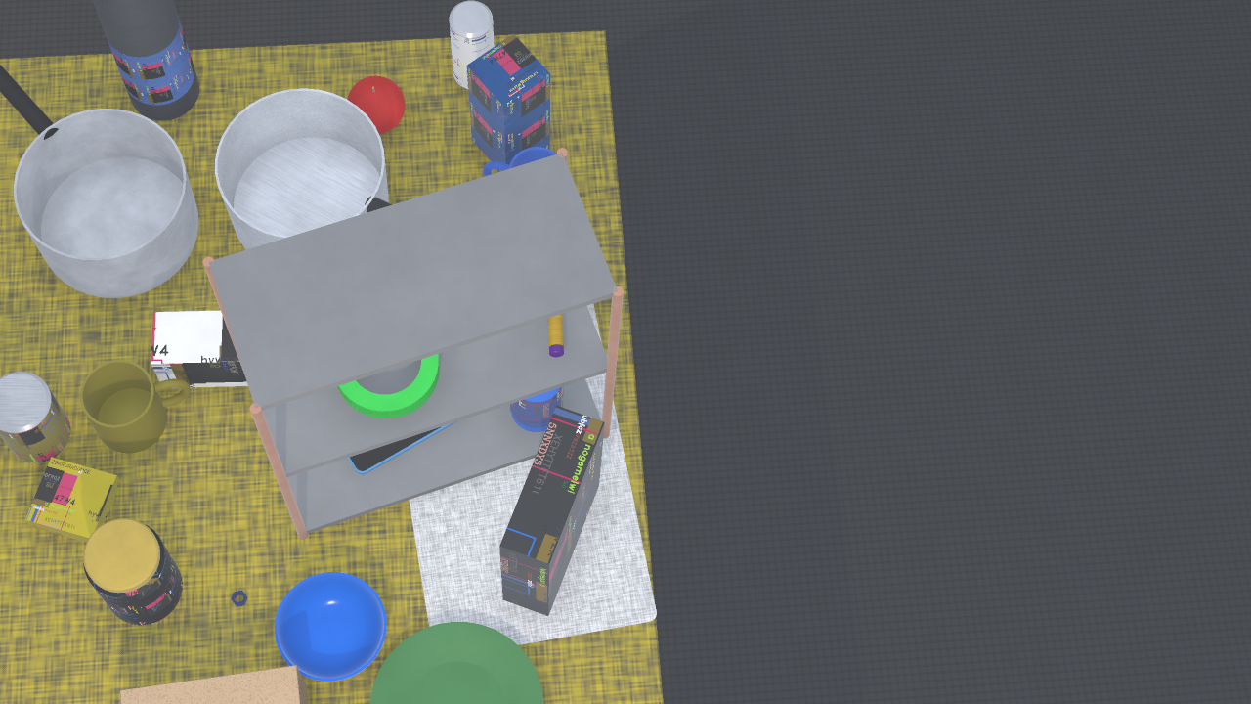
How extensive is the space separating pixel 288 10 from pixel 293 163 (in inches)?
43.32

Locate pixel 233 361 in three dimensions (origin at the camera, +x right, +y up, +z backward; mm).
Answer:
(-453, -11, -2284)

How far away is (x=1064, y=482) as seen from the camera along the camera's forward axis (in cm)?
321.2

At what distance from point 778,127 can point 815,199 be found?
0.497 feet

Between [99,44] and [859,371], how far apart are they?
4.700ft

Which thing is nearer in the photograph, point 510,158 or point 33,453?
point 33,453

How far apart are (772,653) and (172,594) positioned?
115.8 centimetres

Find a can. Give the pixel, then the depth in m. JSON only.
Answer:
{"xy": [31, 418], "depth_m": 2.216}

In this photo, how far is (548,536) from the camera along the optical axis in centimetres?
207.7

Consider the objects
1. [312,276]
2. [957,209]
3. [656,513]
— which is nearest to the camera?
[312,276]

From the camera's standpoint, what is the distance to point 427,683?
2.23 m

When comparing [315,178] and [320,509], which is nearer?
[320,509]

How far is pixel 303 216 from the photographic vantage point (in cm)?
244.1

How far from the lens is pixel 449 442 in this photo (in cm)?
232.8

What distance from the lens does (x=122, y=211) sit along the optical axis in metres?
2.43

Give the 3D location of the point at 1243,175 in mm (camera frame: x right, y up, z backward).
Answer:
(1075, 307, -3441)

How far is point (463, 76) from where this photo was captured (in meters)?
2.49

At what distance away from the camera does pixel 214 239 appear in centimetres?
242.9

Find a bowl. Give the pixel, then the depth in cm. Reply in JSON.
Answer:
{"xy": [330, 626], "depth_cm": 224.7}
